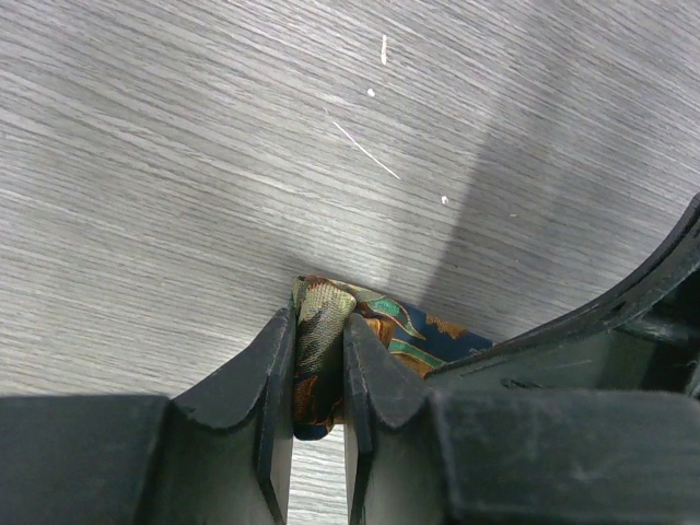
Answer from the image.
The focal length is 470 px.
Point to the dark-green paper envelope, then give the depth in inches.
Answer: This photo doesn't show any dark-green paper envelope.
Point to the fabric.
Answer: [321, 316]
